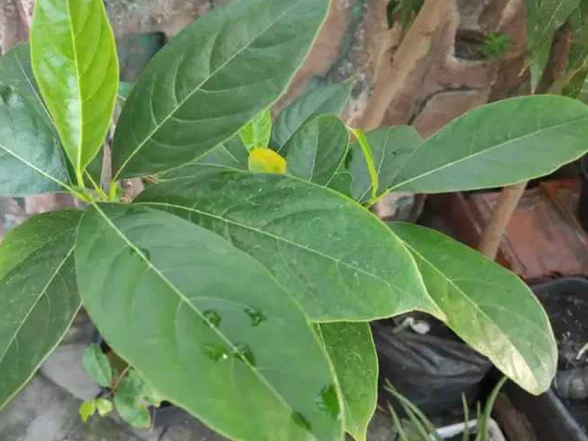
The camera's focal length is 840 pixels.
<question>Which is closest to the camera between the black plastic bag and the large green leaf located at 303,242?</question>
<answer>the large green leaf</answer>
<question>I'm trying to tell which is farther from the camera, the spot at pixel 222,118 or the spot at pixel 178,325.</question>
<answer>the spot at pixel 222,118</answer>
<question>Is it the spot at pixel 38,266 or the spot at pixel 118,237 that's closer to the camera?</question>
<answer>the spot at pixel 118,237</answer>
<question>What's the straight distance from the large green leaf located at 303,242 over to the black plastic bag located at 429,368? No need to be exact. Write numbers in words.</question>
<answer>seventy-four centimetres</answer>
